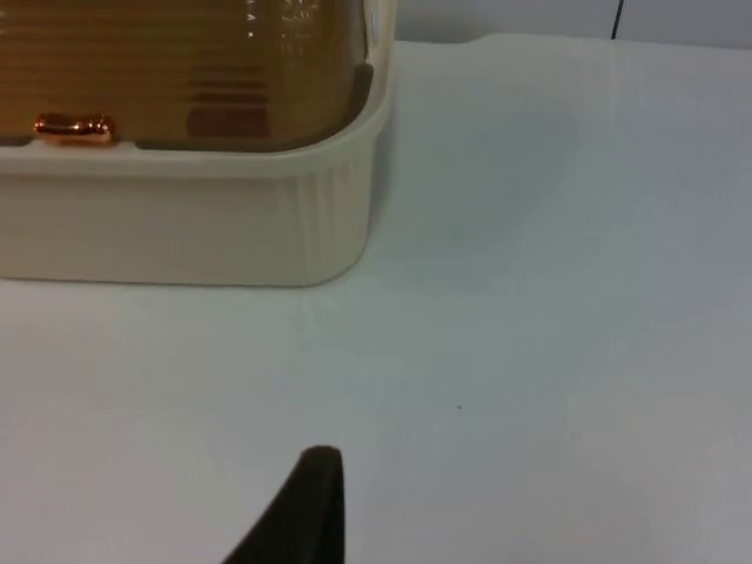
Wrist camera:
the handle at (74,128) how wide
about 1.5 cm
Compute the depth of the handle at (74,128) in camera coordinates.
about 39.5 cm
